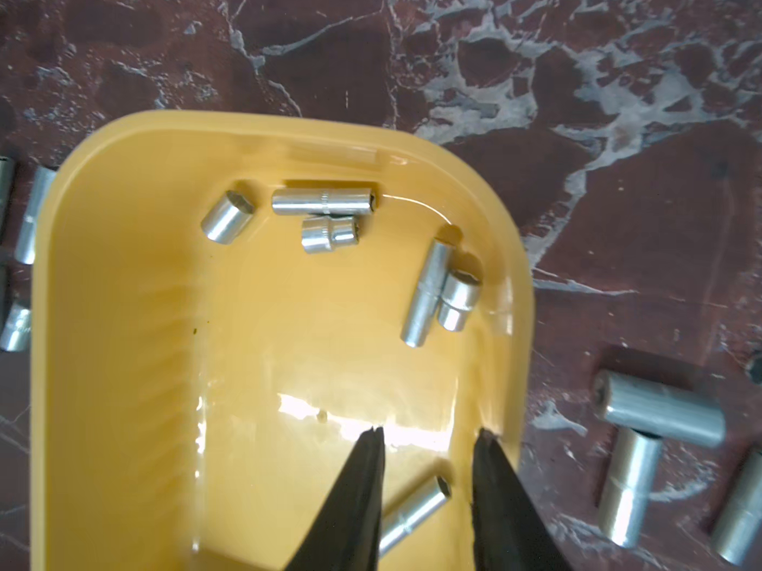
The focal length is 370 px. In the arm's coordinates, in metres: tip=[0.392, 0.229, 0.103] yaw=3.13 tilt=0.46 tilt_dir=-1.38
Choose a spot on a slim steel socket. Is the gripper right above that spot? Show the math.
Slim steel socket: at (666, 411)
Going straight down, the gripper lands at: (442, 352)
Error right in the image ≈ 0.093 m
Error up in the image ≈ -0.015 m
Image right, in the arm's axes = (cos(yaw), sin(yaw)) = (cos(3.13), sin(3.13)) = (-1.000, 0.012)
Image up, in the arm's axes = (-sin(yaw), cos(yaw)) = (-0.012, -1.000)
Move = error right × image right + error up × image up = 0.093 × (-1.000, 0.012) + (-0.015) × (-0.012, -1.000) = (-0.093, 0.016) m
Target = tip + move = (0.392, 0.229) + (-0.093, 0.016) = (0.299, 0.245) m
Distance to move = √((-0.093)² + 0.016²) = 0.094 m
Lined up (within 0.02 m)? 0.094 ≥ 0.02, so no
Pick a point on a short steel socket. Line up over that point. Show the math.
Short steel socket: at (228, 217)
Going straight down, the gripper lands at: (442, 352)
Error right in the image ≈ -0.098 m
Error up in the image ≈ 0.059 m
Image right, in the arm's axes = (cos(yaw), sin(yaw)) = (cos(3.13), sin(3.13)) = (-1.000, 0.012)
Image up, in the arm's axes = (-sin(yaw), cos(yaw)) = (-0.012, -1.000)
Move = error right × image right + error up × image up = -0.098 × (-1.000, 0.012) + 0.059 × (-0.012, -1.000) = (0.097, -0.060) m
Target = tip + move = (0.392, 0.229) + (0.097, -0.060) = (0.489, 0.169) m
Distance to move = √(0.097² + (-0.060)²) = 0.114 m
Lined up before the move (within 0.02 m)? 0.114 ≥ 0.02, so no
